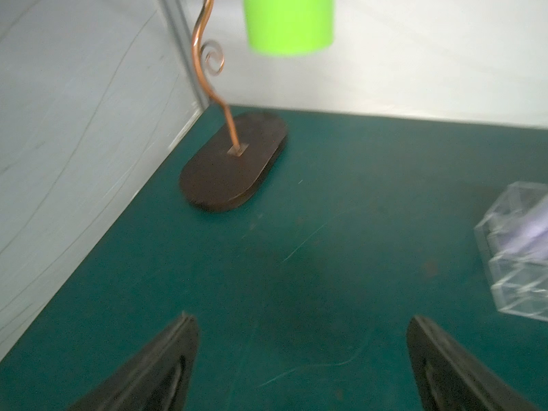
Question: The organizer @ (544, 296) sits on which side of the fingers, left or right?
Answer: Right.

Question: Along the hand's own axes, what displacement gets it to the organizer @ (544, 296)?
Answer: 24.0 centimeters right, then 9.5 centimeters down, then 10.0 centimeters forward.

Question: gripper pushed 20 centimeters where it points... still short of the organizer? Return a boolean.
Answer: False

